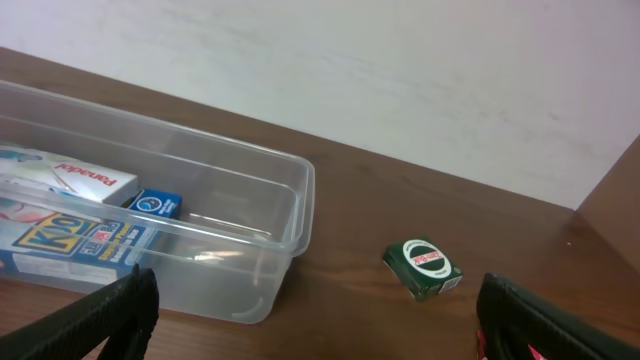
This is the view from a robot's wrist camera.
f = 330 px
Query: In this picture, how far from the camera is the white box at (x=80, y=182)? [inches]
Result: 10.1
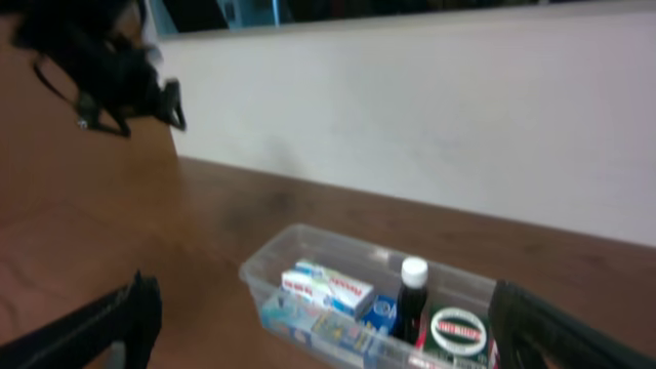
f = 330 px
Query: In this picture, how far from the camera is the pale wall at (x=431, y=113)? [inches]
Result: 25.5
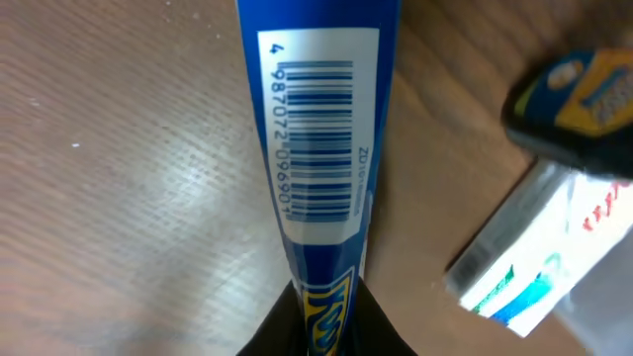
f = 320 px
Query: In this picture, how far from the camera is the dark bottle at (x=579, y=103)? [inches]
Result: 4.9
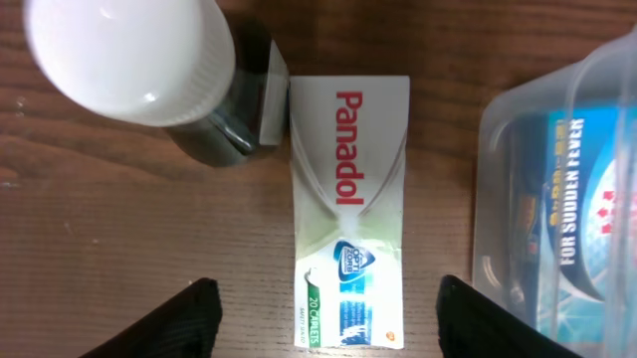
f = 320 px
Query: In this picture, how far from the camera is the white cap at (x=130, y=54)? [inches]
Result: 2.1
